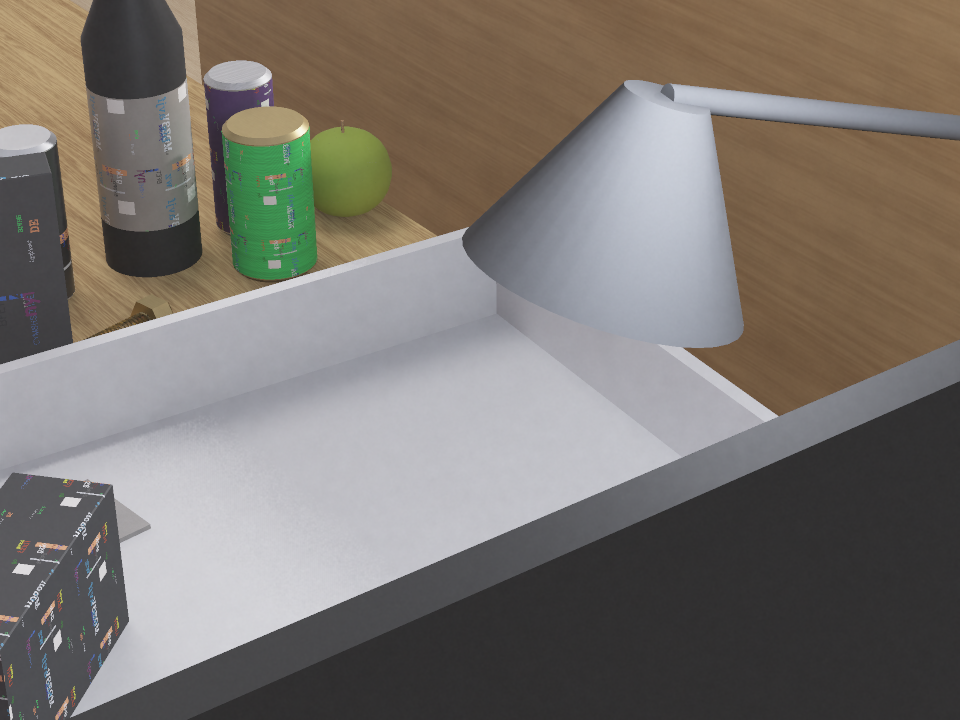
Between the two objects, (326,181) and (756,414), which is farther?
(326,181)

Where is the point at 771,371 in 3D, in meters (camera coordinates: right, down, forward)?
(0.268, 0.011, 2.061)

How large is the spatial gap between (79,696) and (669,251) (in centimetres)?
50.7

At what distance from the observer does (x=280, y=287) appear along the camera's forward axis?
5.139 feet

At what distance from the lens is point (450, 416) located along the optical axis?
155.1 cm

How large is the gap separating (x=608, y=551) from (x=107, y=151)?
107.7cm

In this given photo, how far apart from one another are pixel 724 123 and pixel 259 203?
1.653 ft

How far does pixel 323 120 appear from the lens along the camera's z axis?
262.6 cm

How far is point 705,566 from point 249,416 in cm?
86.7

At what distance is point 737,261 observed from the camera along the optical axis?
205.2 cm

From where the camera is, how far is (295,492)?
58.00 inches

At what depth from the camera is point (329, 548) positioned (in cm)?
141.8

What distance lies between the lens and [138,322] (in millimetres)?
1633

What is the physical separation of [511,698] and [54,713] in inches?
24.44

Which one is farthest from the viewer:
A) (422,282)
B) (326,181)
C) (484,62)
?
(484,62)

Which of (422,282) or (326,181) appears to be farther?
(326,181)

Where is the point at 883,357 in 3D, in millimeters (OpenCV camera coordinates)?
(346, -2, 1923)

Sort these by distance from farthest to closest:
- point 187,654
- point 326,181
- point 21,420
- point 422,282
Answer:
point 326,181
point 422,282
point 21,420
point 187,654

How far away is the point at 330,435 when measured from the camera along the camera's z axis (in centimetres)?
153.3

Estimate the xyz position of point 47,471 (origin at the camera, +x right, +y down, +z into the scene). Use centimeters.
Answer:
(-28.9, 7.5, 150.1)

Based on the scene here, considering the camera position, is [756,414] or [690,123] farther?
[756,414]

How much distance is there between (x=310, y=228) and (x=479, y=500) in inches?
13.85

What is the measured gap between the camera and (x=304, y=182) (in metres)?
1.701
